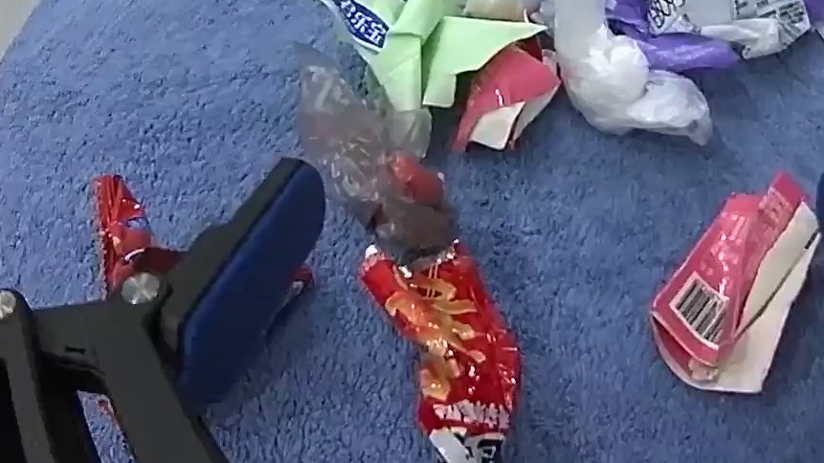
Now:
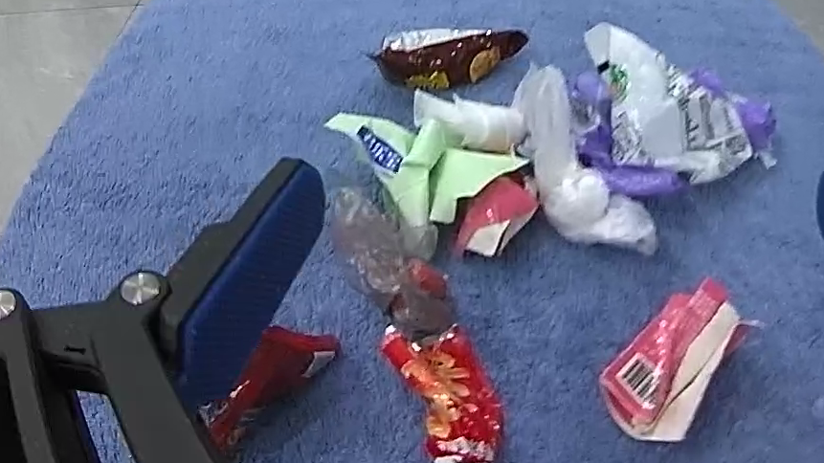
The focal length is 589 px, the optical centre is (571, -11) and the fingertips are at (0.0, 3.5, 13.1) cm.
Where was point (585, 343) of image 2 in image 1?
[624, 262]
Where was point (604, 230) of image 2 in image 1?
[645, 112]
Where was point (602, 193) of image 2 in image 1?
[640, 67]
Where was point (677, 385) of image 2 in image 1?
[746, 315]
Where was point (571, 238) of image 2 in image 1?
[602, 126]
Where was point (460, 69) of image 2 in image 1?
out of view
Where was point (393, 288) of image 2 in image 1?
[375, 195]
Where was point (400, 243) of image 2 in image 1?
[384, 135]
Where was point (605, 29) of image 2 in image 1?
out of view
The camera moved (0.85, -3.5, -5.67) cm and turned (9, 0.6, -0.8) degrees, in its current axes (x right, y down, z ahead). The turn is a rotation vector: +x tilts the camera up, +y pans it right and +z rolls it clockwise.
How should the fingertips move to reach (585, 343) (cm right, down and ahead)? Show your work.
Match in image 1: (624, 262)
Lens distortion: too large to triangulate
Depth by eye: about 22.9 cm
Right of the camera: about 0.6 cm
Down from the camera: about 15.9 cm
From the fingertips = (right, down, depth) - fingertips = (0.6, 15.9, 22.9) - (0.0, 3.5, 13.1) = (0.6, 12.4, 9.8) cm
Between the fingers? no
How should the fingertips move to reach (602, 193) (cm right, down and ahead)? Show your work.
Match in image 1: (640, 67)
Lens distortion: small
Corrected for the turn = (640, 67) rotated by (-9, -0.6, 0.8) degrees = (634, 165)
Disparity in x = 634 - 602 = 32 px
Pixels from centre = 634 - 571 = 63 px
Depth = (focal length * move right - pixels from centre * move ahead) / disparity = (589 * 0.85 - 63 * (-5.67)) / 32 = (500.65 - (-357.21)) / 32 = 857.86 / 32 = 26.8 cm
Right of the camera: about 1.5 cm
Down from the camera: about 9.7 cm
From the fingertips = (right, down, depth) - fingertips = (1.5, 9.7, 26.8) - (0.0, 3.5, 13.1) = (1.5, 6.2, 13.7) cm
Between the fingers? no
